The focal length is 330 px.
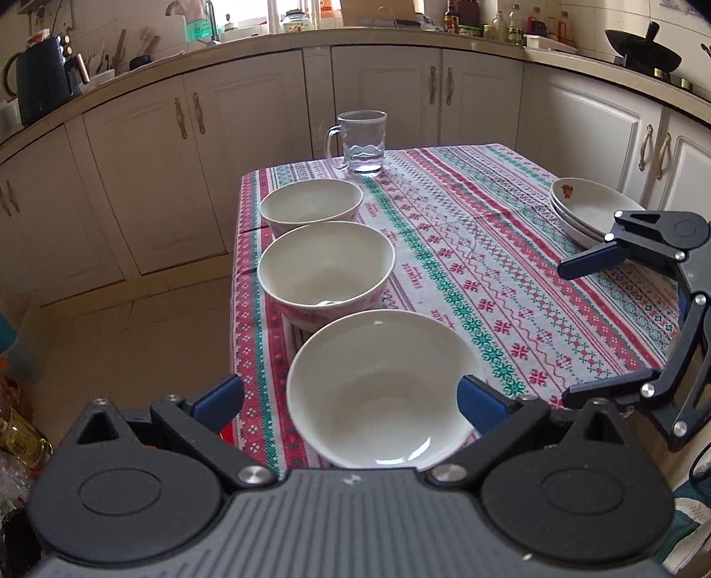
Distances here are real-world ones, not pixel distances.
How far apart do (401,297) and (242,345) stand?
0.480 feet

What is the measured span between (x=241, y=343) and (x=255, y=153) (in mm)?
895

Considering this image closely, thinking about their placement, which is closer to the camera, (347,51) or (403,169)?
(403,169)

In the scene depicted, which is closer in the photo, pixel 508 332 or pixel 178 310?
pixel 508 332

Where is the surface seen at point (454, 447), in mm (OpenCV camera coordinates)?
(50, 72, 145)

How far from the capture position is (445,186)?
470 mm

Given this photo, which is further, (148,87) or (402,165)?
(148,87)

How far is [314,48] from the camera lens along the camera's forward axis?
786 millimetres

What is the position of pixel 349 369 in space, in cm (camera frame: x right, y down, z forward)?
(-0.2, 4.5, 21.1)

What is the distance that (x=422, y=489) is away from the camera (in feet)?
0.172

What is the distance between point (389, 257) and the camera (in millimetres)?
262

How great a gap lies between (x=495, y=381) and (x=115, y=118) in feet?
3.844

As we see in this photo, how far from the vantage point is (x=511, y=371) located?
0.229m

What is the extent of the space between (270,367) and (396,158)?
1.535 ft

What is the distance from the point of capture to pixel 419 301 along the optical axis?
29.3 cm

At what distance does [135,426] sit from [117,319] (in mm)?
1352

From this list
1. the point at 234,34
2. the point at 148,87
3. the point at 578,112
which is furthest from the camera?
the point at 234,34

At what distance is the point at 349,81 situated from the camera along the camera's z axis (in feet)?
2.911

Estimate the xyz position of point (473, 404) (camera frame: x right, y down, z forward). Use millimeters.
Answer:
(48, 42, 121)

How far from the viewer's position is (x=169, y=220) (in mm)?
1023

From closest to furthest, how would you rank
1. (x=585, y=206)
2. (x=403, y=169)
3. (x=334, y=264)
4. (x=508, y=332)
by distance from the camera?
(x=508, y=332) < (x=334, y=264) < (x=585, y=206) < (x=403, y=169)

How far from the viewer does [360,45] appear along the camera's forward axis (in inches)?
31.82

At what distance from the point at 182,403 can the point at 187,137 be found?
41.36 inches
